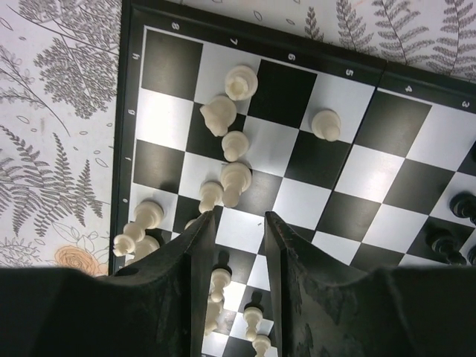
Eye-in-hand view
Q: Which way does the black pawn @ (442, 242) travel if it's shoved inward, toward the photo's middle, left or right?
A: left
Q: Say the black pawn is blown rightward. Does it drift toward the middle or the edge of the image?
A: the edge
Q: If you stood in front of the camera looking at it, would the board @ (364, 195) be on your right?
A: no
